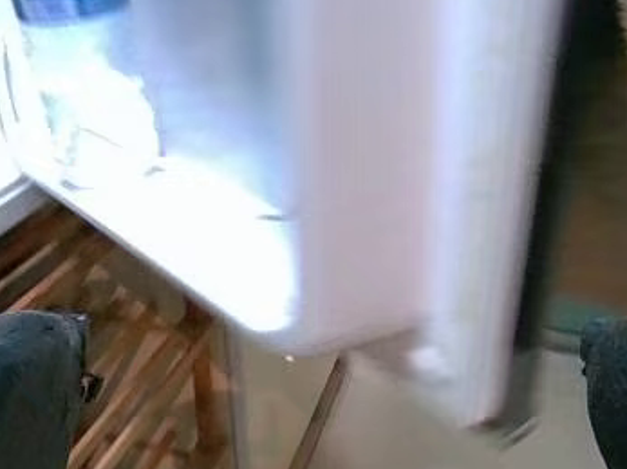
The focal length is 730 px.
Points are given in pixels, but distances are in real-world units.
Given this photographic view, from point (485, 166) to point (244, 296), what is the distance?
0.128 metres

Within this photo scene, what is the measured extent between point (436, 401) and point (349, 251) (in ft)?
0.222

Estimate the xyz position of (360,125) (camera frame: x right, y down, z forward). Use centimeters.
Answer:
(1.4, -3.3, 22.9)

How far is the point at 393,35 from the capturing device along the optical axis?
220 millimetres

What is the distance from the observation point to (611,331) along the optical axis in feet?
0.307

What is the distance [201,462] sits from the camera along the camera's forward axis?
809 millimetres

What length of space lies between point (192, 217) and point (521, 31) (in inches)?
8.42

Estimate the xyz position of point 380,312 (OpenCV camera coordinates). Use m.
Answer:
(0.024, 0.029, 0.262)

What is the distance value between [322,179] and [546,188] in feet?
0.225

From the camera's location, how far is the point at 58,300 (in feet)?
1.645

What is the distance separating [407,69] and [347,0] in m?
0.028

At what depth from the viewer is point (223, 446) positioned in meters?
0.827

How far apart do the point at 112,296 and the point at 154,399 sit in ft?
0.496

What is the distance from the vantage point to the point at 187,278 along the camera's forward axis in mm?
334

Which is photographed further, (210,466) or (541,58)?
(210,466)

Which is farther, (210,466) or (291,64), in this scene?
(210,466)

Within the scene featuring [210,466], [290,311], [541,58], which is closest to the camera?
[541,58]

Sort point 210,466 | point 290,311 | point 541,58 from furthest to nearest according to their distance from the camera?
point 210,466 → point 290,311 → point 541,58

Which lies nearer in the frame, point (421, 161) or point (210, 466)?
point (421, 161)

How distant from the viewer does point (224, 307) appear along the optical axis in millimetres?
313

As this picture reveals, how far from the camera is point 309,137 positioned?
0.743 ft

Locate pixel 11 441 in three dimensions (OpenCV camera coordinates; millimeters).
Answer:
(-30, 21, 71)

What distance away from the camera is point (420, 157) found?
0.239 m
